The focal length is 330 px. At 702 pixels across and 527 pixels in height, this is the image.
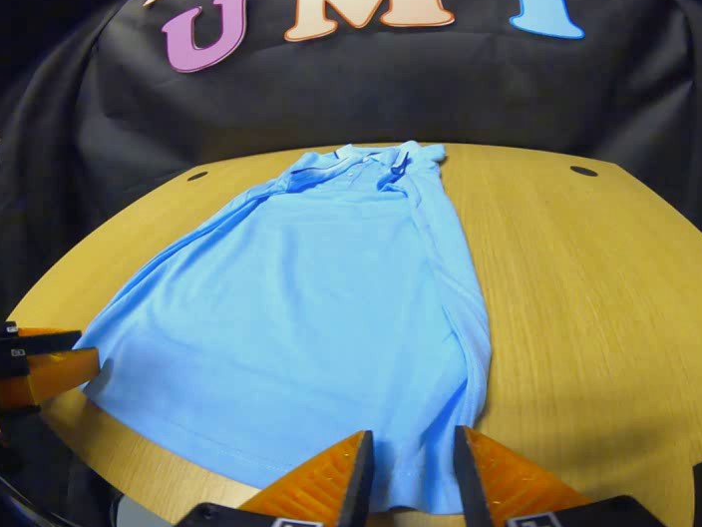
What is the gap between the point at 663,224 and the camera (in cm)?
27.6

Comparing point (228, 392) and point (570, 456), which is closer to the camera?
point (570, 456)

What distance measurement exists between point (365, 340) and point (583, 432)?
0.496ft

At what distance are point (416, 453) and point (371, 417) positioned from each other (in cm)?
3.6

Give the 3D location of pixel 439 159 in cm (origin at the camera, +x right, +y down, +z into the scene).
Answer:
(13.7, -20.0, 48.8)

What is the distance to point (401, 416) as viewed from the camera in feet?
0.492

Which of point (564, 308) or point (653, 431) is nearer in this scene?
point (653, 431)

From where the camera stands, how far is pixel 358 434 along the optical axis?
12.8 cm

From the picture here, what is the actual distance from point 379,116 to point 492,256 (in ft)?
1.731

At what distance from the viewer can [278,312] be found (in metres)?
0.236

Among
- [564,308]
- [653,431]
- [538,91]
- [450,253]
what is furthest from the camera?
[538,91]

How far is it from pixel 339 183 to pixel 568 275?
32.5 cm

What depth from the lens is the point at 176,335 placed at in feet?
0.755

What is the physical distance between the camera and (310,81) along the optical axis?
0.598 m

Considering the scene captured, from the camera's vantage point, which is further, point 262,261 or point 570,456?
point 262,261

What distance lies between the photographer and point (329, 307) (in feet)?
0.771

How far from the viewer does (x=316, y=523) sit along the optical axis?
0.058 m

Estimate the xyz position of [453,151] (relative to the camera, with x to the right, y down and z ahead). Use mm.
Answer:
(188, -256, 569)

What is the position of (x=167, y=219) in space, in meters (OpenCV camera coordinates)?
(-0.311, -0.093, 0.465)

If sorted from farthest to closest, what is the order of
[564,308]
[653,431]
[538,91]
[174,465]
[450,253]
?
1. [538,91]
2. [450,253]
3. [564,308]
4. [174,465]
5. [653,431]

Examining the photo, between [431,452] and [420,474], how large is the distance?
0.016 meters

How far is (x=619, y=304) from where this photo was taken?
18.3 cm

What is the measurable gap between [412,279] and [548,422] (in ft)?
0.517
